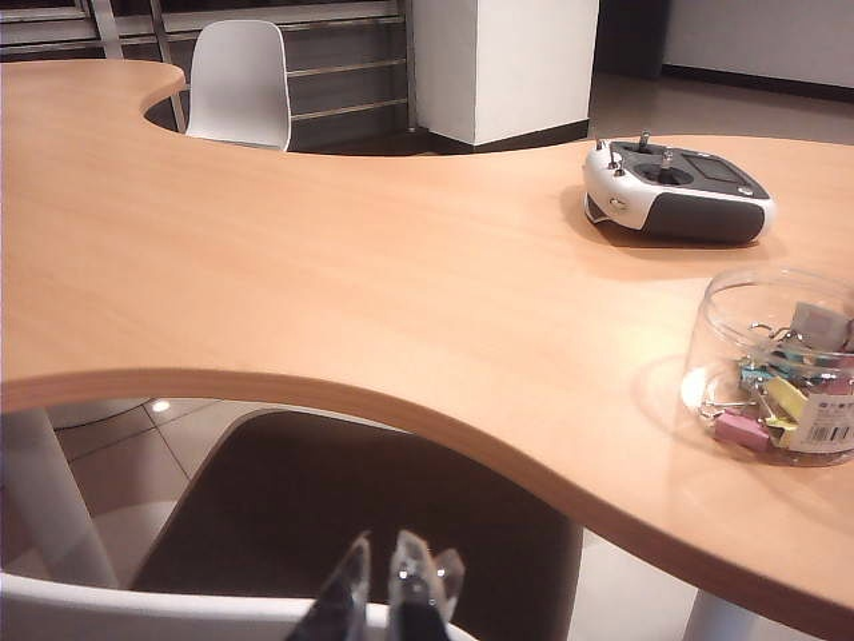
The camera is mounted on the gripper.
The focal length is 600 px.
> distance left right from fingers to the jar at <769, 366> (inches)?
Right 6.7 in.
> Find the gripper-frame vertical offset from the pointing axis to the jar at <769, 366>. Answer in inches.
Down 3.4 in.
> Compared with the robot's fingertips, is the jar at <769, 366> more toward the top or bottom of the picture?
Top.
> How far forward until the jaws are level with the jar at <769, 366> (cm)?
~19.0 cm.
